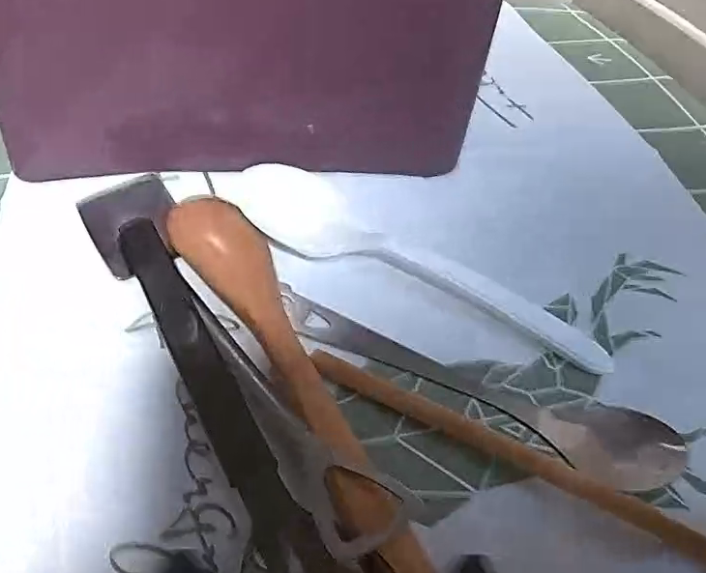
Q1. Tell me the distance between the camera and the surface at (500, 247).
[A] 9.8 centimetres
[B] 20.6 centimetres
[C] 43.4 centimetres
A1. [B]

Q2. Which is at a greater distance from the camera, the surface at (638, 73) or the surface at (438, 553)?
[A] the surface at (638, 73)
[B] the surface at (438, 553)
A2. [A]

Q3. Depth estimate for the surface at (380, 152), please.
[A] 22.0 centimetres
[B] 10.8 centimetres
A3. [A]

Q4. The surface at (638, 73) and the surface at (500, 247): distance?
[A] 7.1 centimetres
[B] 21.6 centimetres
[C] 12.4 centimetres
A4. [B]

